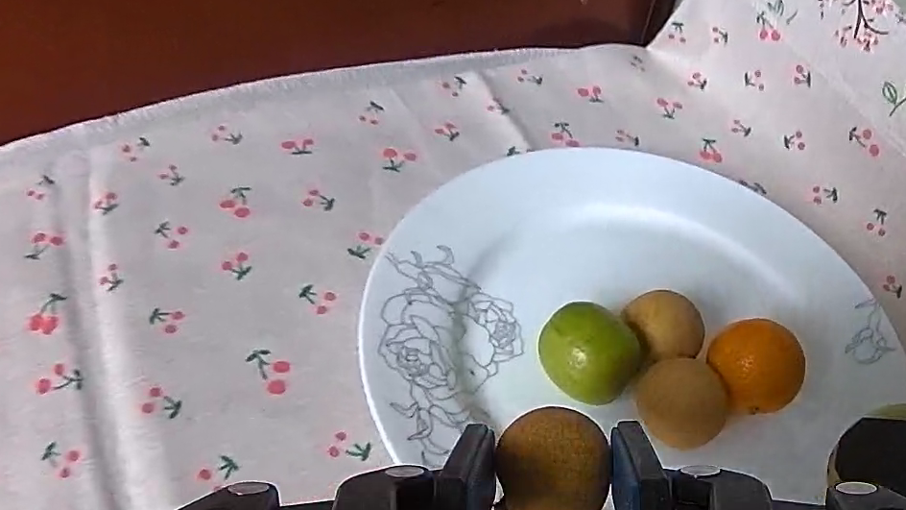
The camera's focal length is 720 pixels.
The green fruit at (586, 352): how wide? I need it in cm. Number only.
3.2
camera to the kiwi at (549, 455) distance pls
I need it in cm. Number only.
13.6
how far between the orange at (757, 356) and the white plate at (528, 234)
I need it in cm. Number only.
10.2
